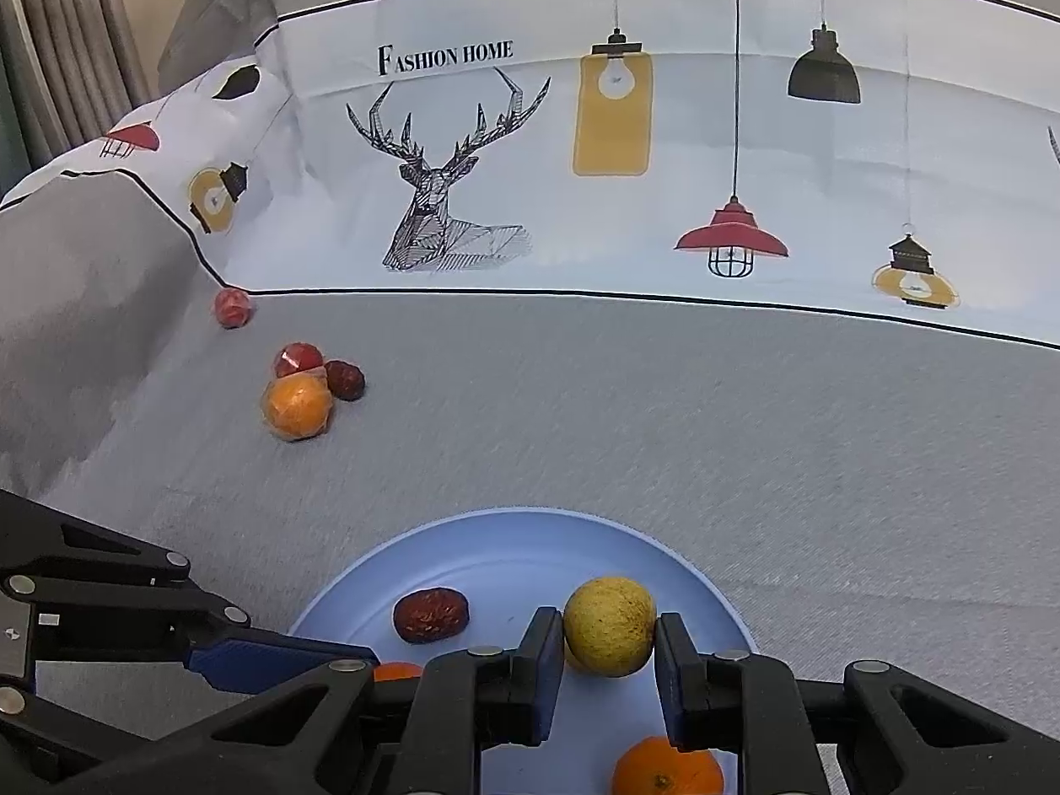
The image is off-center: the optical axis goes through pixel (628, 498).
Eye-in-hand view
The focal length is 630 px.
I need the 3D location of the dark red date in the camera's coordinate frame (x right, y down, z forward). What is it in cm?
(-7.5, 5.6, 25.1)
